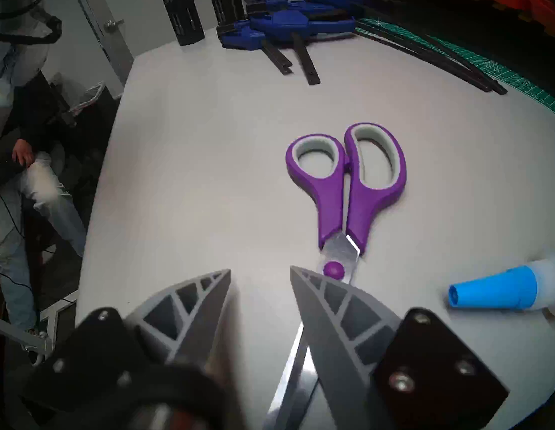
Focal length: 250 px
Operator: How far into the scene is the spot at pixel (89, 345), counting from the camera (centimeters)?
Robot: 5.6
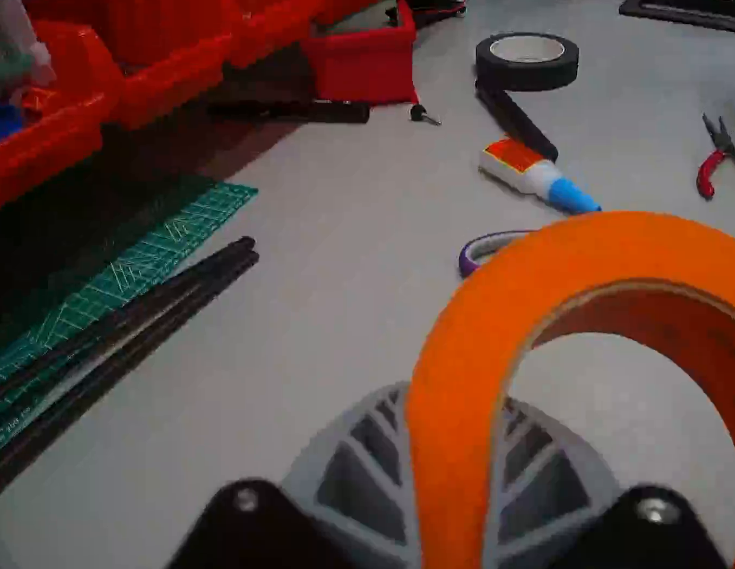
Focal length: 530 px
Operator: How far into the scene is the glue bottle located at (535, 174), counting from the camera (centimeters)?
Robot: 36.2
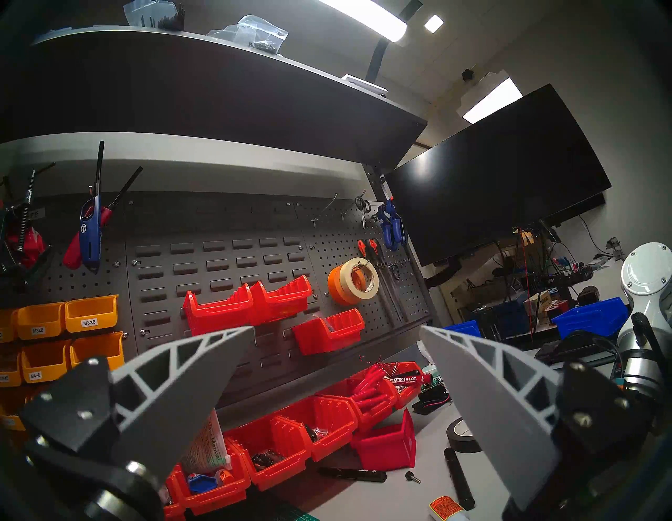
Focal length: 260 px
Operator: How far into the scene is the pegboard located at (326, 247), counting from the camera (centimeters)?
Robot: 81.7
